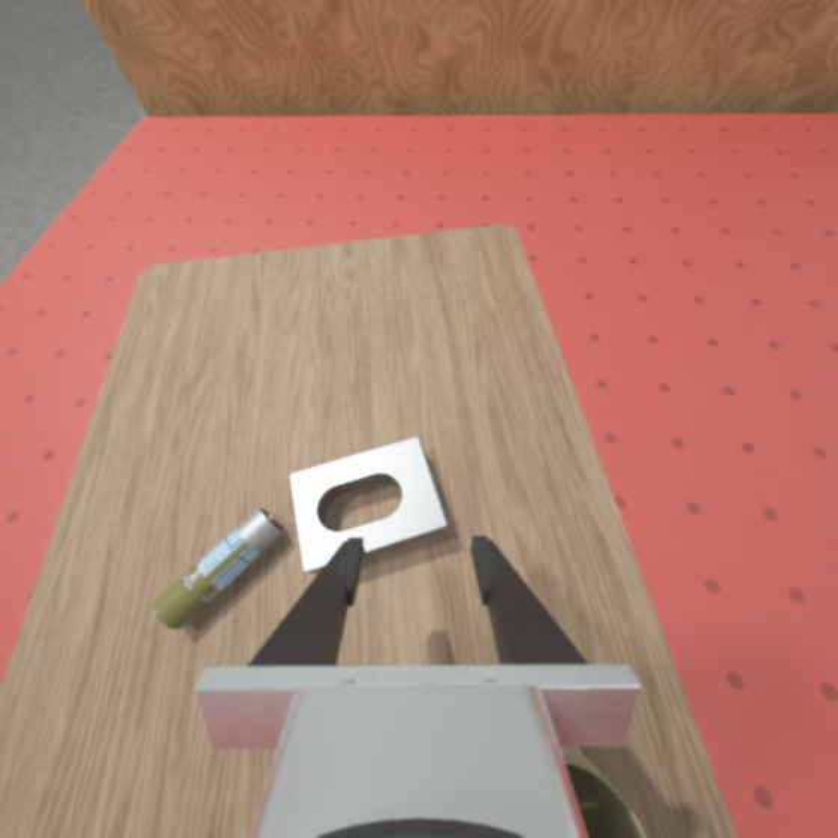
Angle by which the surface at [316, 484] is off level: 1°
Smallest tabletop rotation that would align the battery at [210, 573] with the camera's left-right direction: 46°
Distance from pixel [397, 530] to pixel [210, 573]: 10.4 centimeters
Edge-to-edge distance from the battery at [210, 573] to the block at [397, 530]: 1.2 centimeters
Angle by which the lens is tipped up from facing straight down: 27°
